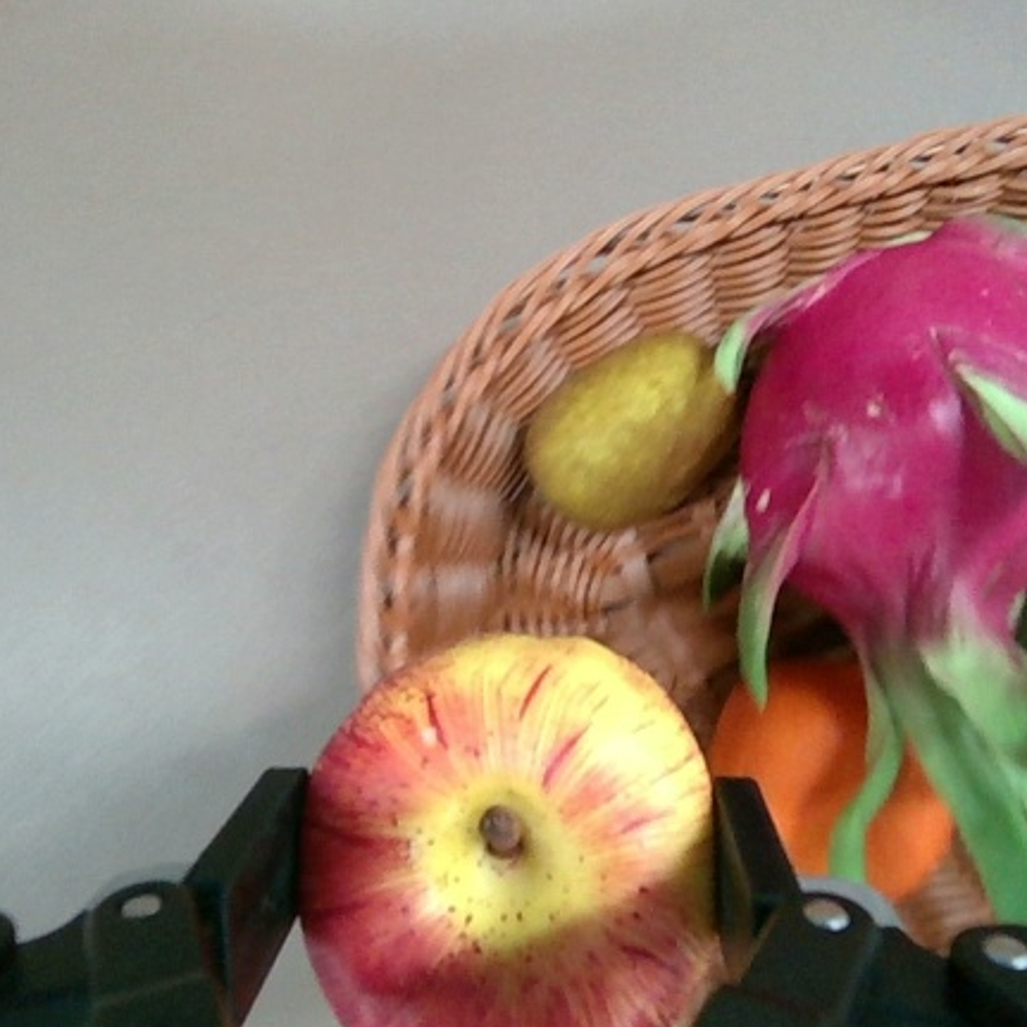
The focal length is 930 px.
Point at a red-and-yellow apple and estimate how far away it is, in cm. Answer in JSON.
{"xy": [508, 828], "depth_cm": 13.4}
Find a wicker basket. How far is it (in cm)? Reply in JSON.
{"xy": [468, 558], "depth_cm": 28.6}
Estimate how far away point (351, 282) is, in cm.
32.4
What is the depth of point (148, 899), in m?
0.112
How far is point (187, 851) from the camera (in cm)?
31.3
